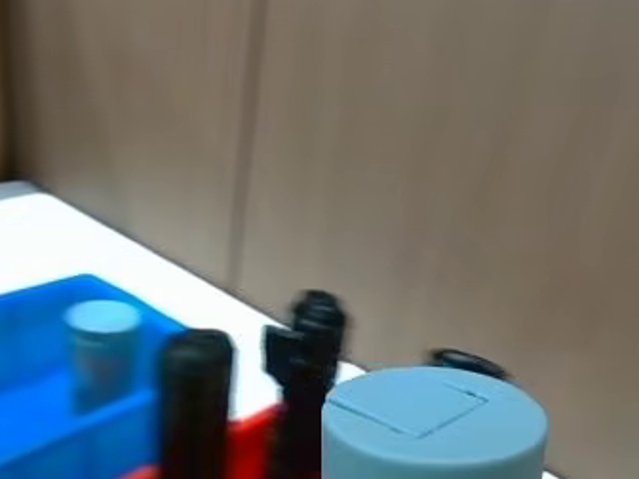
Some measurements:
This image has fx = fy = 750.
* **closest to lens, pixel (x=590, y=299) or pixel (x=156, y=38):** pixel (x=590, y=299)
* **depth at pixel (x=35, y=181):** 98 centimetres
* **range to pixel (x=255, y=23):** 69 centimetres
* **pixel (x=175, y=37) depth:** 76 centimetres
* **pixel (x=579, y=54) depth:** 51 centimetres
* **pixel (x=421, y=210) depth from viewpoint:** 62 centimetres
